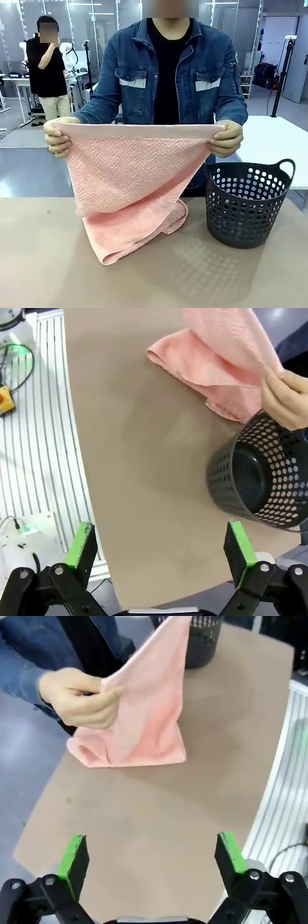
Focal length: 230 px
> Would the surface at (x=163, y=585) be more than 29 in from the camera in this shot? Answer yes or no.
no
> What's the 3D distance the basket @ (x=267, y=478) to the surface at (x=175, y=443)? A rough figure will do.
11 in
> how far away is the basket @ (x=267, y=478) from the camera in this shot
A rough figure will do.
24 in
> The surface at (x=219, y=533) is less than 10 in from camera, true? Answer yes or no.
no
